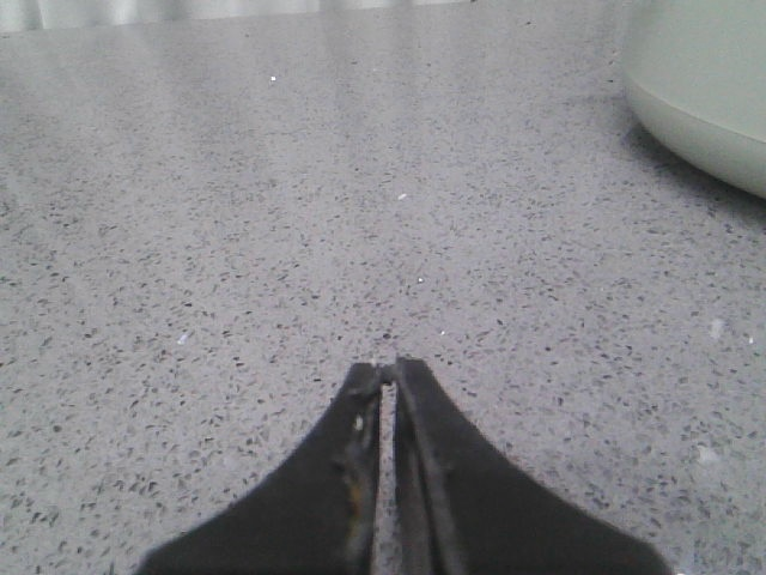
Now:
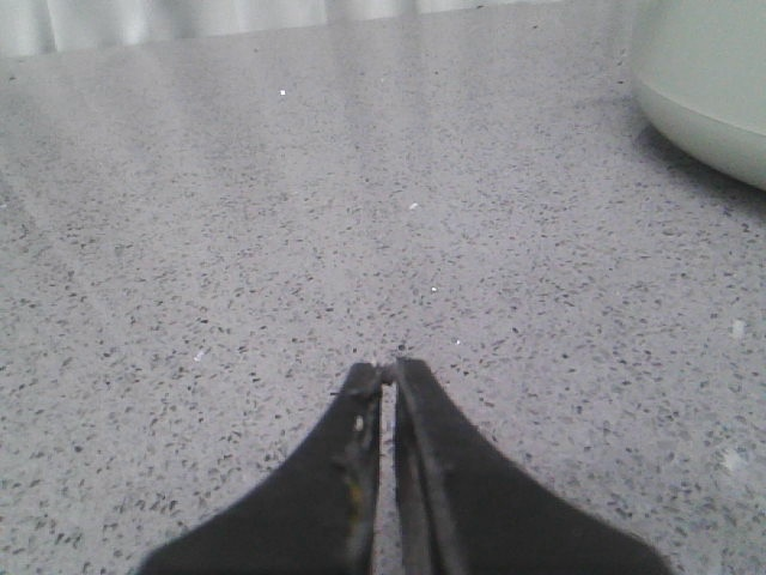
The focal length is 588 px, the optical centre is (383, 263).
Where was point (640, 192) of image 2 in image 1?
[627, 190]
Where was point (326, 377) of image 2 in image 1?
[310, 364]
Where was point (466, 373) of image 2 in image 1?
[450, 363]
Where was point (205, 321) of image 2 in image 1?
[189, 305]
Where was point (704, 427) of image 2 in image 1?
[681, 421]
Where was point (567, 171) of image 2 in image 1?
[556, 167]
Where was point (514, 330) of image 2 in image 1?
[498, 322]
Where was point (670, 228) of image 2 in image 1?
[655, 226]
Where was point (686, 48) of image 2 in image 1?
[677, 48]
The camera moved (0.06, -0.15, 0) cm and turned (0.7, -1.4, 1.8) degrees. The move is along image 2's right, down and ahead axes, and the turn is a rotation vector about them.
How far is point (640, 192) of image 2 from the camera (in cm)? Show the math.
Same point in image 1: (627, 190)
Lens distortion: small
Corrected for the turn = (627, 190) rotated by (-0.7, 1.4, -1.8) degrees = (641, 189)
Shift in y = 189 - 192 = -3 px, too small to triangulate
Depth ≈ 26.7 cm
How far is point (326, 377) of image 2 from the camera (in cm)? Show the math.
Same point in image 1: (310, 364)
Lens distortion: small
Corrected for the turn = (310, 364) rotated by (-0.7, 1.4, -1.8) degrees = (328, 373)
Shift in y = 373 - 377 = -4 px, too small to triangulate
Depth ≈ 19.0 cm
